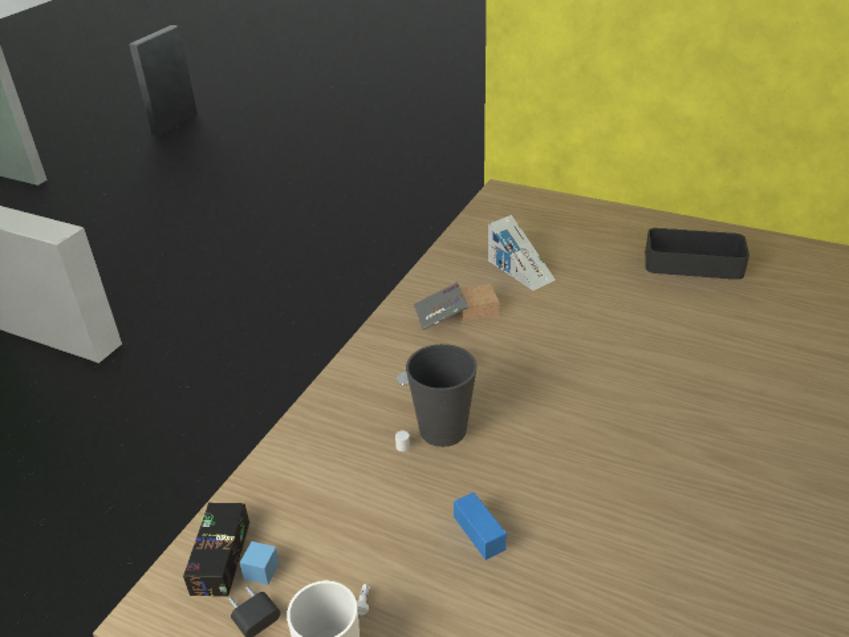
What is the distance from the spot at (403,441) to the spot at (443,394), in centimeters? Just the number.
8.9
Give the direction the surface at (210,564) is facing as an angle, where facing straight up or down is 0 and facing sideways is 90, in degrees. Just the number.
0
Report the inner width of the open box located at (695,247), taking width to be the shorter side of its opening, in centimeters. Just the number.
6.7
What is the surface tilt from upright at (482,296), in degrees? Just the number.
89
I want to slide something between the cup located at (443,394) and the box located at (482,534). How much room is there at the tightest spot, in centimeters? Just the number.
9.4
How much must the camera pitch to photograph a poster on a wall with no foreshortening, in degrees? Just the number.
37
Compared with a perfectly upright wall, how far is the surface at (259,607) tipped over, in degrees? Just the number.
89
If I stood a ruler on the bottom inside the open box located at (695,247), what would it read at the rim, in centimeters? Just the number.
3.4
